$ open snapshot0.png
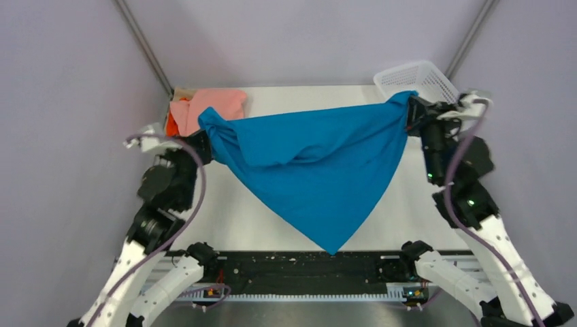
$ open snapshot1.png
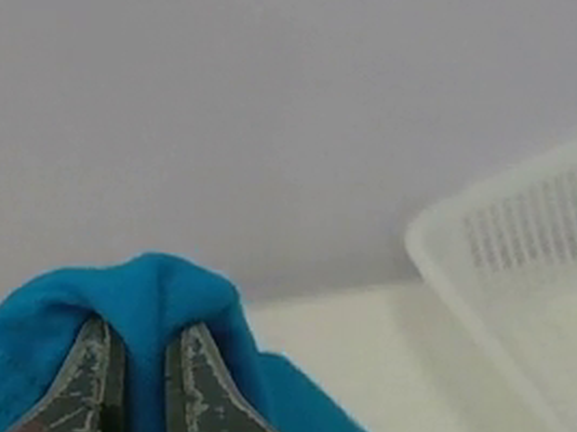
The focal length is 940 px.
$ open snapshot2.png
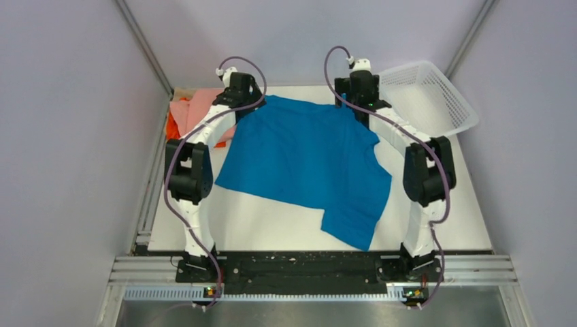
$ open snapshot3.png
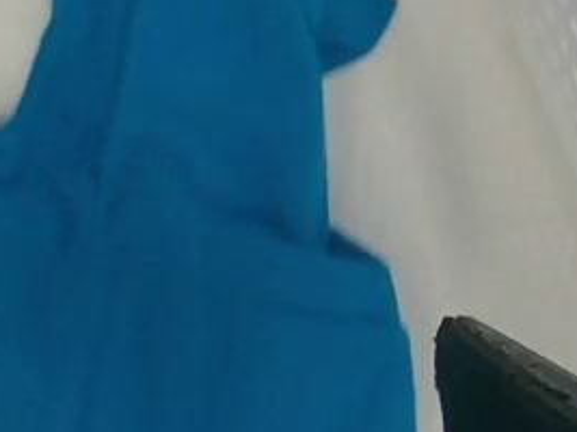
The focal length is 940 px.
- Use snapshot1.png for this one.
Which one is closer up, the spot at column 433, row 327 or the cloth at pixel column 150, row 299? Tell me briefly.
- The cloth at pixel column 150, row 299 is nearer the lens.
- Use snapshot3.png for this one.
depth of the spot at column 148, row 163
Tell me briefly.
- Somewhere near 29.9 centimeters.
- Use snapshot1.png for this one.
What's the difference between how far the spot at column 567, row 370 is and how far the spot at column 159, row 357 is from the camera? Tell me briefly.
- The spot at column 567, row 370 sits 54.9 centimeters further back.
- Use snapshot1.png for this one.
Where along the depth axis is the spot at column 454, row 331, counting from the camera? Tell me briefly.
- About 72.2 centimeters.
